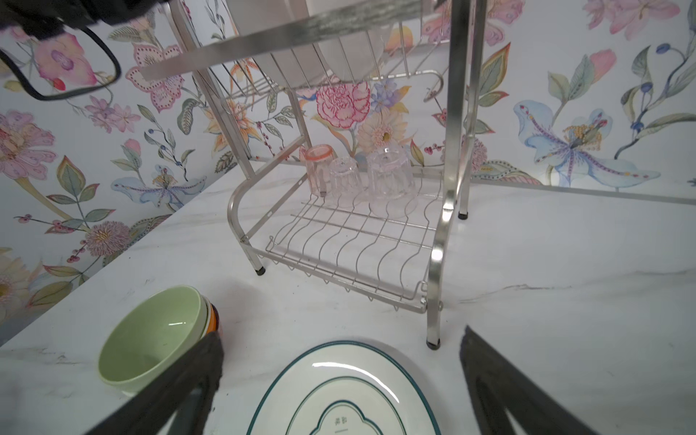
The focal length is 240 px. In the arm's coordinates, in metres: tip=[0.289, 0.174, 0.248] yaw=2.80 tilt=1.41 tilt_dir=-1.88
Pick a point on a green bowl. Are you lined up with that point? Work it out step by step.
Green bowl: at (160, 330)
Where the gripper would land if it went straight down: below the image
Offset right in the image ~ -0.290 m
Offset up in the image ~ 0.134 m
Image right, in the arm's axes = (cos(yaw), sin(yaw)) = (cos(2.80), sin(2.80)) = (-0.942, 0.335)
Image up, in the arm's axes = (-sin(yaw), cos(yaw)) = (-0.335, -0.942)
Move = offset right * image right + offset up * image up = -0.290 * (-0.942, 0.335) + 0.134 * (-0.335, -0.942) = (0.228, -0.223) m
New position = tip + move = (0.289, 0.174) + (0.228, -0.223) = (0.517, -0.049) m
Distance to move = sqrt(0.228**2 + (-0.223)**2) = 0.319 m
Lined up (within 0.02 m)? 0.319 >= 0.02, so no
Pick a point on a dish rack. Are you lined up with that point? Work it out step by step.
Dish rack: at (332, 240)
Where the gripper would land if it went straight down: below the image
Offset right in the image ~ -0.057 m
Offset up in the image ~ 0.299 m
Image right, in the arm's axes = (cos(yaw), sin(yaw)) = (cos(2.80), sin(2.80)) = (-0.942, 0.335)
Image up, in the arm's axes = (-sin(yaw), cos(yaw)) = (-0.335, -0.942)
Move = offset right * image right + offset up * image up = -0.057 * (-0.942, 0.335) + 0.299 * (-0.335, -0.942) = (-0.046, -0.301) m
New position = tip + move = (0.289, 0.174) + (-0.046, -0.301) = (0.243, -0.127) m
Distance to move = sqrt((-0.046)**2 + (-0.301)**2) = 0.304 m
Lined up (within 0.02 m)? 0.304 >= 0.02, so no
